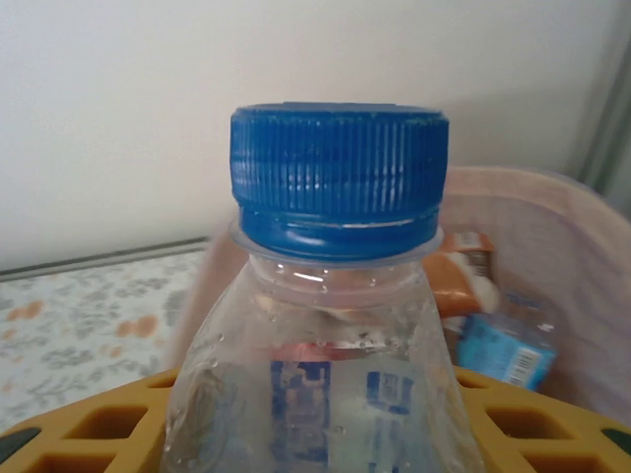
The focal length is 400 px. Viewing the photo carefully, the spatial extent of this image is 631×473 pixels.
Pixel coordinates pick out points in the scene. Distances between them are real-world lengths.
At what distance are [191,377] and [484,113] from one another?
1.747 feet

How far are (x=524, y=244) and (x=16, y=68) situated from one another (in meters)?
0.564

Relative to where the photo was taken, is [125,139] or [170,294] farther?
[170,294]

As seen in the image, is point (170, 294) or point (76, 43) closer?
point (76, 43)

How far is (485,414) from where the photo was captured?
68 millimetres

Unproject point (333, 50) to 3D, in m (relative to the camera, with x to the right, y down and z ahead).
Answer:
(0.020, -0.206, 0.443)

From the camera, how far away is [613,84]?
0.459m

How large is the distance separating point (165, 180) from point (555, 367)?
0.556m

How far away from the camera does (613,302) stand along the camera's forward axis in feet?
0.692

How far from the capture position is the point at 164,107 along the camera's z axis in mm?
509

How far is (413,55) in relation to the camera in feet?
1.463

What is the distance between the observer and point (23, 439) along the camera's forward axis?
6.1cm

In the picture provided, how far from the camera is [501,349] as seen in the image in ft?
0.837

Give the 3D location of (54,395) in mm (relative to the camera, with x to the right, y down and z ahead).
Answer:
(-398, 242, 608)

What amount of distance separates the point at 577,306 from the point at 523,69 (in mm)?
327

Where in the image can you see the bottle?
(331, 391)

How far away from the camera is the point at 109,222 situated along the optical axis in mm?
717
